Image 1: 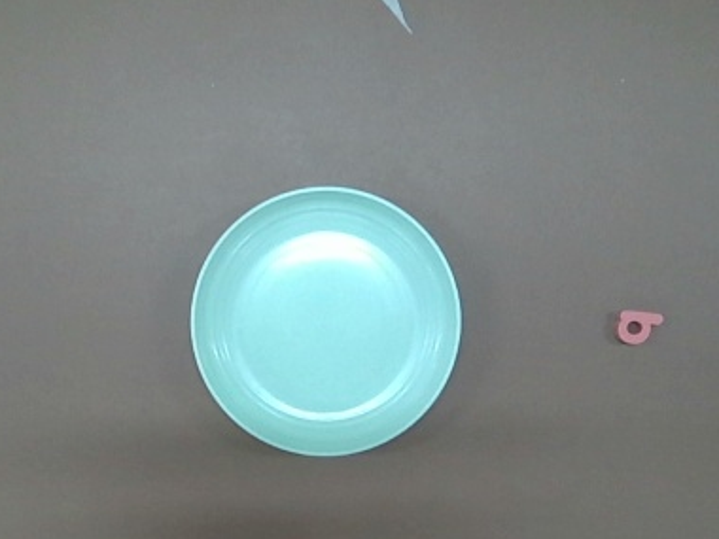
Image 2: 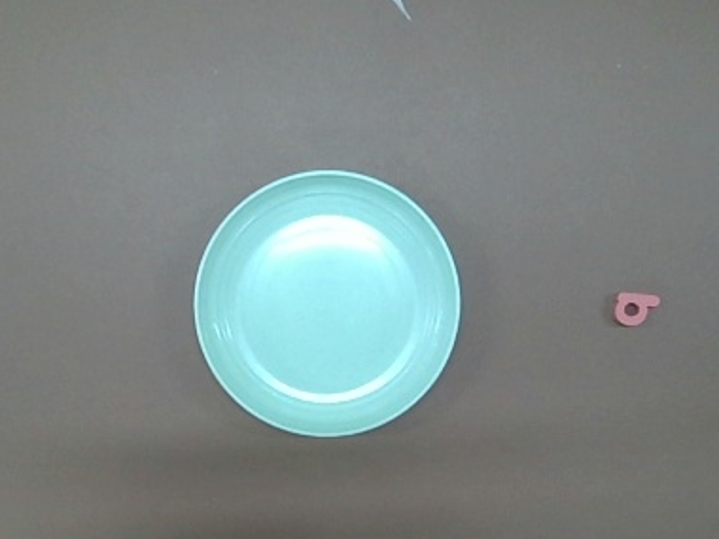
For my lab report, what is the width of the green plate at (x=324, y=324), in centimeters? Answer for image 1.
Approximately 19.8cm.
